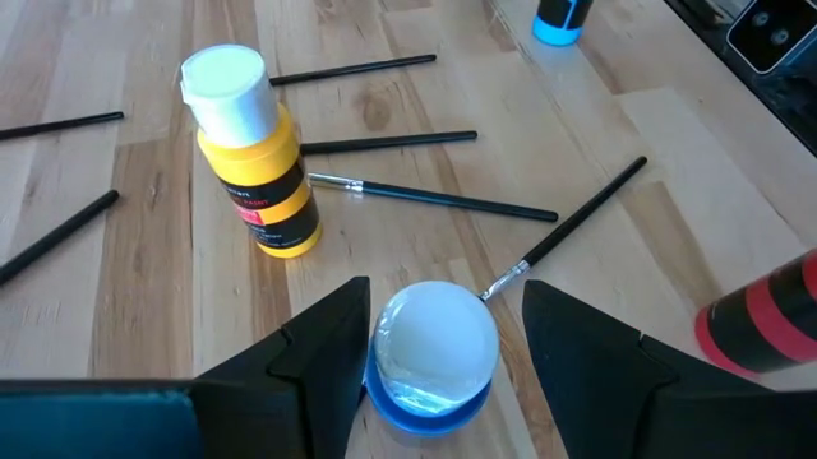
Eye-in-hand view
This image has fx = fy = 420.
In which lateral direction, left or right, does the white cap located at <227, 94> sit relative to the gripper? left
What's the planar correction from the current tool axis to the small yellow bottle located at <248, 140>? left by 6.4 centimeters, up by 3.7 centimeters
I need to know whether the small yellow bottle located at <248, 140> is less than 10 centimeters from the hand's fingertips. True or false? true
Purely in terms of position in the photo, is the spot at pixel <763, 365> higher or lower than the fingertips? lower
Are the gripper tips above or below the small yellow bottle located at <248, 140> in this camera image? below
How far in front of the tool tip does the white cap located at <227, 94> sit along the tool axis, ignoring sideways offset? ~3.2 centimeters
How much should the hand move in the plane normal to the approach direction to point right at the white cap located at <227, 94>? left by 6.5 centimeters, up by 5.2 centimeters
